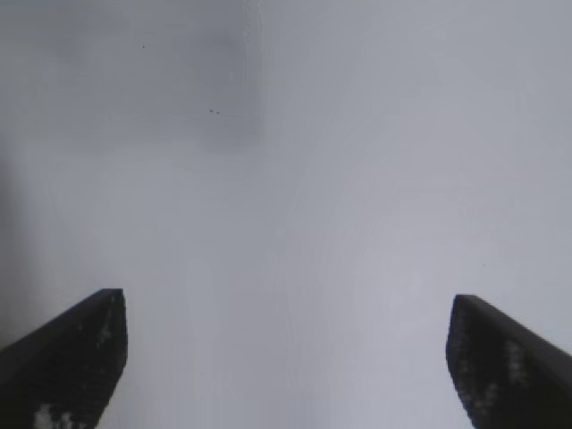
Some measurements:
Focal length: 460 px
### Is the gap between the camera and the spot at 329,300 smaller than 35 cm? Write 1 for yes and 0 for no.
1

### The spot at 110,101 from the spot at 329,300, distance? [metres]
approx 0.169 m

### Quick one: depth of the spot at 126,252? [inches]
I'd say 10.5 in.

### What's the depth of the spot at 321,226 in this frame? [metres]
Roughly 0.268 m from the viewpoint.

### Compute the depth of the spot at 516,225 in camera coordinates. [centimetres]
Around 27.3 cm.

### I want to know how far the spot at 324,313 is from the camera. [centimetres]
Its depth is about 27.6 cm.

